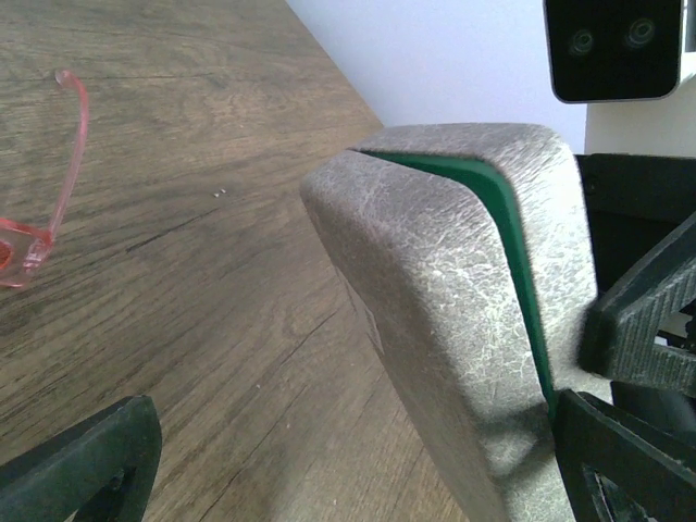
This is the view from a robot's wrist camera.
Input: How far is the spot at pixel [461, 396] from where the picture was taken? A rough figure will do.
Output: Around 8 centimetres.
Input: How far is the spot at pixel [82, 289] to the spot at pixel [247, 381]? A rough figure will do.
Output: Around 9 centimetres.
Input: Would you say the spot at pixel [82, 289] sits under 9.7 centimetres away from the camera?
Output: No.
